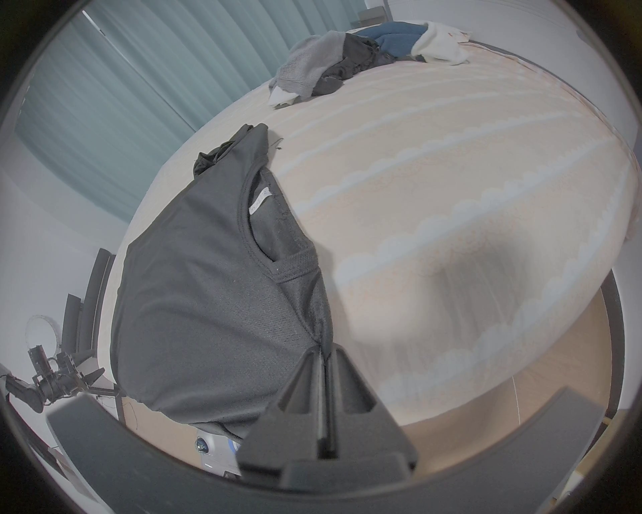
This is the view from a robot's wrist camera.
Query: In the actual world, the spot at (227, 331) is how far from the spot at (354, 192)?
[a] 151 millimeters
[b] 86 millimeters
[c] 267 millimeters
Result: [a]
Query: how far the spot at (403, 146) from the spot at (362, 101)
[a] 94 millimeters
[b] 145 millimeters
Result: [b]
Query: Camera distance of the spot at (191, 302)?
[a] 78 millimeters
[b] 273 millimeters
[c] 146 millimeters
Result: [c]
